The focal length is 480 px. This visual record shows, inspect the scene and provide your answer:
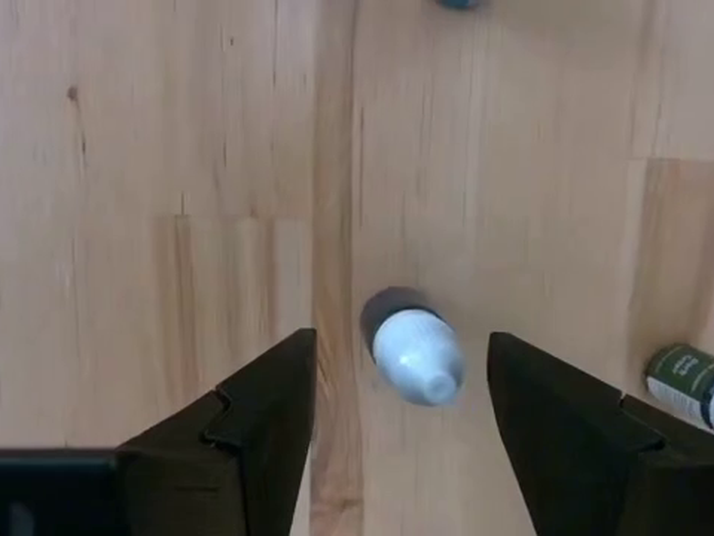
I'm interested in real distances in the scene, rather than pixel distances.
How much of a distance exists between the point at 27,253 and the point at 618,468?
0.128 metres

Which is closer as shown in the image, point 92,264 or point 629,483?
point 629,483

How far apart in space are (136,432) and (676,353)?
0.489ft

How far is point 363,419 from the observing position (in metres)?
0.130

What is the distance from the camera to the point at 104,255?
117mm

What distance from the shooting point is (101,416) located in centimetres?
12.2

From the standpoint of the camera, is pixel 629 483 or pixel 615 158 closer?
pixel 629 483

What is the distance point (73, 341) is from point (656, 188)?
0.158 m

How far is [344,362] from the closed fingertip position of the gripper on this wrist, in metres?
0.025

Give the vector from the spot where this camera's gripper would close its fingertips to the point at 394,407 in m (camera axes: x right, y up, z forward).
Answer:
(-0.002, -0.018, 0.021)

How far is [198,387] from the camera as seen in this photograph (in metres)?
0.124

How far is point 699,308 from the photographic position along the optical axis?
13.7cm

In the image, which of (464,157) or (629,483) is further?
(464,157)

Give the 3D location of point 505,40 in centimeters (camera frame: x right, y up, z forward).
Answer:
(3.8, 5.8, 12.2)

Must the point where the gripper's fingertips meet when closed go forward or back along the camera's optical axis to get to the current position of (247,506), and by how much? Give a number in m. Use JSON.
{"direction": "back", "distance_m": 0.050}

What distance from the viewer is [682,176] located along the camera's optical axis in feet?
0.432

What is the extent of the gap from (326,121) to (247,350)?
61 mm

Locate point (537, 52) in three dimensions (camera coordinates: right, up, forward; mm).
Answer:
(47, 55, 123)

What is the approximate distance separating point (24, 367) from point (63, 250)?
0.030 m

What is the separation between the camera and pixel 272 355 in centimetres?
8.9

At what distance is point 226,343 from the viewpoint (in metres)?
0.123

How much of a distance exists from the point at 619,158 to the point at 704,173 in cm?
2.7

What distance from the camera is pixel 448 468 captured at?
0.134 m

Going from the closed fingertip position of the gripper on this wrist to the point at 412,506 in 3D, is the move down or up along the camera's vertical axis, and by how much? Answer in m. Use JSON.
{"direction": "down", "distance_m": 0.047}

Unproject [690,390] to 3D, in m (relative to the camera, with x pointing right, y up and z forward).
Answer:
(0.088, -0.032, 0.123)
